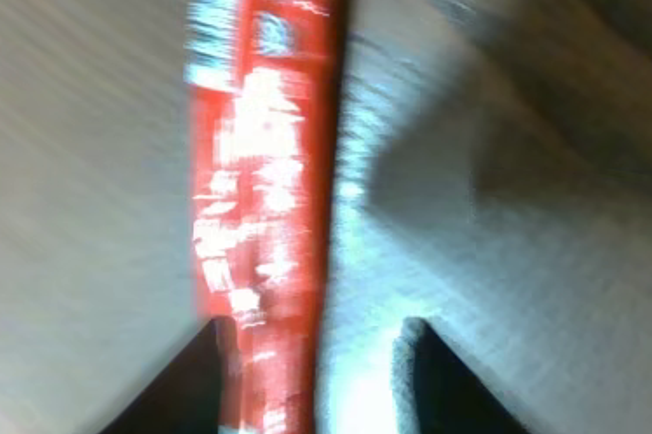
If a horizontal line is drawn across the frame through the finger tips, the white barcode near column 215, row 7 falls above it.
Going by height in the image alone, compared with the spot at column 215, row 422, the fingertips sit higher.
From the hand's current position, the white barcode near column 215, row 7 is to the left.
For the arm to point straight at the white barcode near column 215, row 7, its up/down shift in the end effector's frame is 4.7 cm up.
